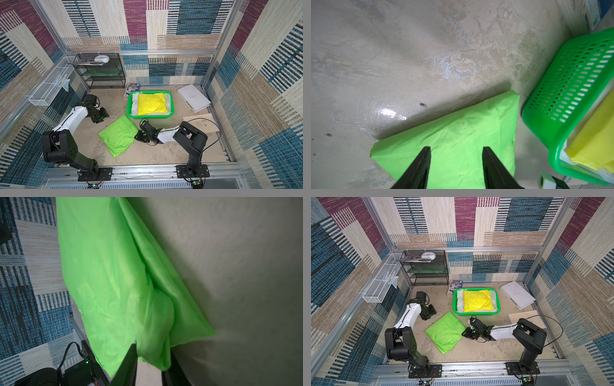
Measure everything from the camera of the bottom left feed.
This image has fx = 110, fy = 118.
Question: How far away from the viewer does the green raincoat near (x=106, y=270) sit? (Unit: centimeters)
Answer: Depth: 9.7 cm.

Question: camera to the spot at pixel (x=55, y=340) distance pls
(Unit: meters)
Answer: Looks like 0.509 m.

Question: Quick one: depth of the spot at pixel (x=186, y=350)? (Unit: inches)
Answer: About 3.3 in from the camera.

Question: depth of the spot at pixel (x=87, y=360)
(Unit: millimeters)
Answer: Estimated at 306 mm.

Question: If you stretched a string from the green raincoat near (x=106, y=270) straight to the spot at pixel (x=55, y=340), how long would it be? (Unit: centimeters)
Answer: Around 63.1 cm.

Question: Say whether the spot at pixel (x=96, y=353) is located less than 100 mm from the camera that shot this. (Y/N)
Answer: N

